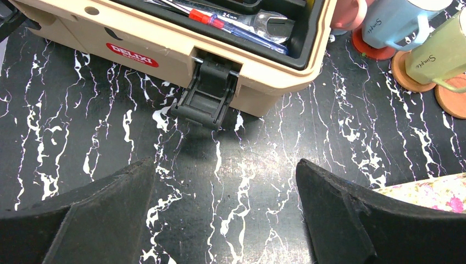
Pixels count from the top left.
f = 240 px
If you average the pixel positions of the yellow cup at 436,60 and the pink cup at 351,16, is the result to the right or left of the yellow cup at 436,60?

left

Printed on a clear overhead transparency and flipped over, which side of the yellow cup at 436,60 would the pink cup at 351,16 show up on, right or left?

right

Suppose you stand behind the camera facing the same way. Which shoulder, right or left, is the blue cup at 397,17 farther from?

left

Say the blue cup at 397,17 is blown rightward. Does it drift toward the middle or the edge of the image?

the edge

